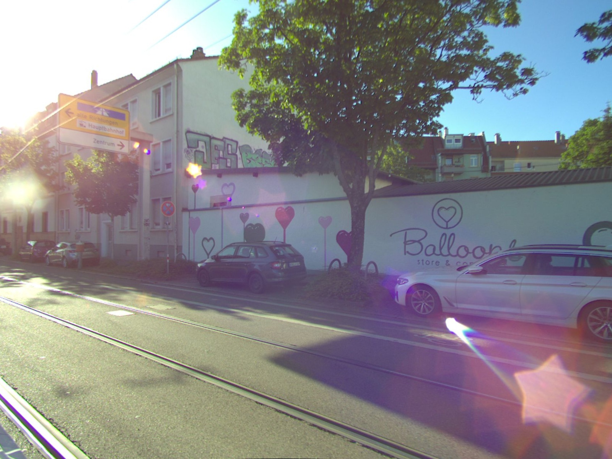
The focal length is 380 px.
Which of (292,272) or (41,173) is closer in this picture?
(292,272)

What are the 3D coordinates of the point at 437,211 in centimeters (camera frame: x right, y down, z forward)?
(387, -51, 1157)

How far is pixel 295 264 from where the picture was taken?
445 inches

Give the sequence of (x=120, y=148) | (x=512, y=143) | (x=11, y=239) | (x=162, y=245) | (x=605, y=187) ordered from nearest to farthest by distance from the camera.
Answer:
(x=605, y=187)
(x=120, y=148)
(x=162, y=245)
(x=11, y=239)
(x=512, y=143)

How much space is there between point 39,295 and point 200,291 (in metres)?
4.40

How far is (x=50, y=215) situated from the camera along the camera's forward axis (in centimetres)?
3188

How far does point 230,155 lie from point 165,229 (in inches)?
223

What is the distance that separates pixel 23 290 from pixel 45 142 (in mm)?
22100

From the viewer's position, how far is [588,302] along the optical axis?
252 inches

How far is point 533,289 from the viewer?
6.89 metres

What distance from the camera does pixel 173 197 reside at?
66.3 ft

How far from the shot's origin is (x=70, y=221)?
29.0m

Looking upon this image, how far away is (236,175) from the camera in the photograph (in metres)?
17.7

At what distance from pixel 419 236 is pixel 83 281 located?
12.1 meters

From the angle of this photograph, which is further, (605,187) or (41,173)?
(41,173)

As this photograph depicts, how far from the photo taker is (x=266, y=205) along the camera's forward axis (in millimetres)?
15800

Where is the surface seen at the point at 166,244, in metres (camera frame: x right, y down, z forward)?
(-7.66, 0.80, 20.58)

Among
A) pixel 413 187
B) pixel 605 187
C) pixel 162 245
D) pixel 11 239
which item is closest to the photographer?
pixel 605 187

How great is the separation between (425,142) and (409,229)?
265 cm

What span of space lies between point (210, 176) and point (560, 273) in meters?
15.1

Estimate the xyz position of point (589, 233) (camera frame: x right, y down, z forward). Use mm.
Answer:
(6678, 95, 9406)

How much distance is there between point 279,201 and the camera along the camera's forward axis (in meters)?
15.9

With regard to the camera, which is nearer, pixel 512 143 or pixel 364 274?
pixel 364 274
